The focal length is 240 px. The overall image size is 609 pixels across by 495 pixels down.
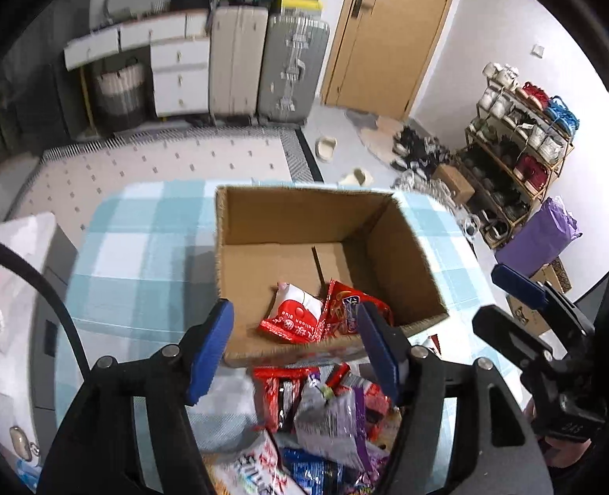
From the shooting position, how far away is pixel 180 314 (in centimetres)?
26.7

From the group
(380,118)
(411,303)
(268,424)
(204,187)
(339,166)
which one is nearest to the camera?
(268,424)

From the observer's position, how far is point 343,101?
219.8 cm

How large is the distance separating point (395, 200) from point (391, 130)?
7.719 feet

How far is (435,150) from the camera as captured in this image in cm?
182.4

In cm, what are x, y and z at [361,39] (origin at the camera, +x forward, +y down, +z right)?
(161.1, -198.5, 57.4)

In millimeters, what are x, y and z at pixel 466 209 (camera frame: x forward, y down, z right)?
(1497, -273, 1219)

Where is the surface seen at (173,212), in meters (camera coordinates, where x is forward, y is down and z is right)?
(0.356, -0.058, -0.217)

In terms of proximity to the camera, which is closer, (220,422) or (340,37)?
(220,422)

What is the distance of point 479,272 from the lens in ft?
1.46

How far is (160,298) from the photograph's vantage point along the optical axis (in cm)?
27.1

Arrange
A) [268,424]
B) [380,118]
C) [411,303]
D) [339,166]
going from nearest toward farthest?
[268,424]
[411,303]
[339,166]
[380,118]

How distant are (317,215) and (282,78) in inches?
63.89

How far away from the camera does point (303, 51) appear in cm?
126.7

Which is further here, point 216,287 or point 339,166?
point 339,166

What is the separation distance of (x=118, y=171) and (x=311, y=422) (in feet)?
5.33

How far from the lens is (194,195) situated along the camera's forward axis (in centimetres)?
38.7

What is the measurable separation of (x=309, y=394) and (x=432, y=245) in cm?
39.3

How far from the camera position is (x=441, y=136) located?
2044 mm

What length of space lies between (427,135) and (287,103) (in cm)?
158.3

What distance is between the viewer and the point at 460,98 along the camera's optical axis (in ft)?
5.47

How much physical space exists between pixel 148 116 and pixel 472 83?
292.7cm
